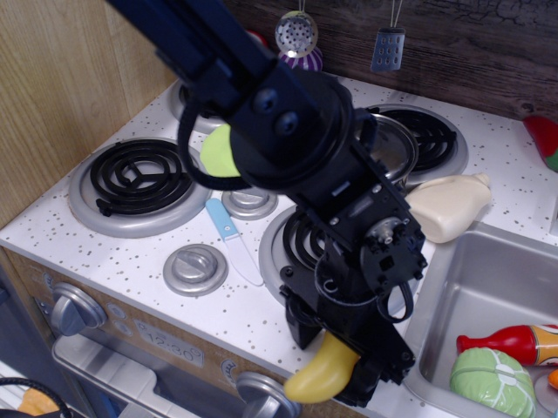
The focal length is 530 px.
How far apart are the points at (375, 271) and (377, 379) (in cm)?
10.2
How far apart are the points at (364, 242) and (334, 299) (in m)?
0.065
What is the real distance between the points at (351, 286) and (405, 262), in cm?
3.1
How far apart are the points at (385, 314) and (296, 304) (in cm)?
6.0
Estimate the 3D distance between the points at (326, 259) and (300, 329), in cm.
9.5
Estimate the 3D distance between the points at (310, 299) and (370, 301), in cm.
6.0
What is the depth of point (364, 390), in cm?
35.2
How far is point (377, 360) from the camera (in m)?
0.329
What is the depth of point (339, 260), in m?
0.275
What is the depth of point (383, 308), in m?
0.336
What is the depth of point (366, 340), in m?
0.323
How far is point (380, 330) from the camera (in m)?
0.327
